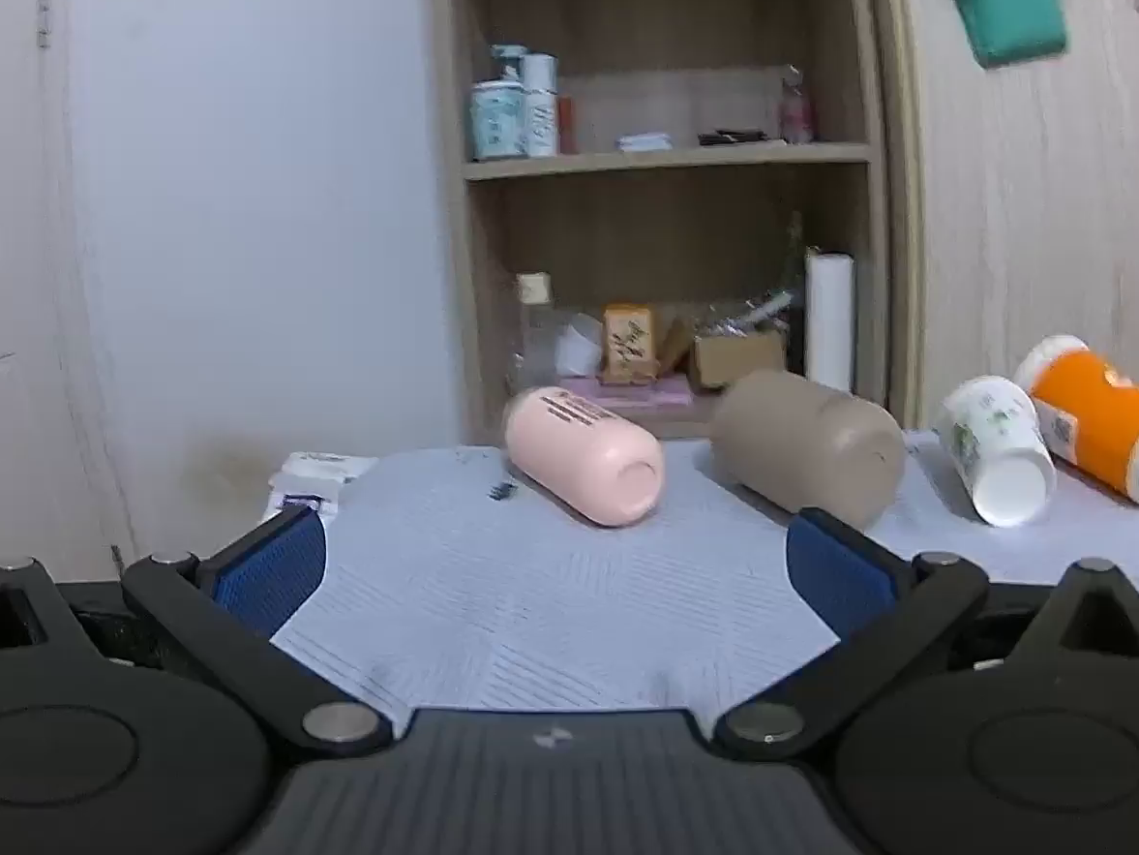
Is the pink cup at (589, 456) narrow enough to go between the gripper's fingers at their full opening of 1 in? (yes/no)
no

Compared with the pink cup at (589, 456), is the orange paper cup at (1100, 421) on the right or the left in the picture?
right

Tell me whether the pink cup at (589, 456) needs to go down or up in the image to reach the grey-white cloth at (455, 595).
down

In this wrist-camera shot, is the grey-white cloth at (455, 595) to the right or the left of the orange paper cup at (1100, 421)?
left

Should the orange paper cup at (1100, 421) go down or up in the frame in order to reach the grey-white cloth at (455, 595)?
down

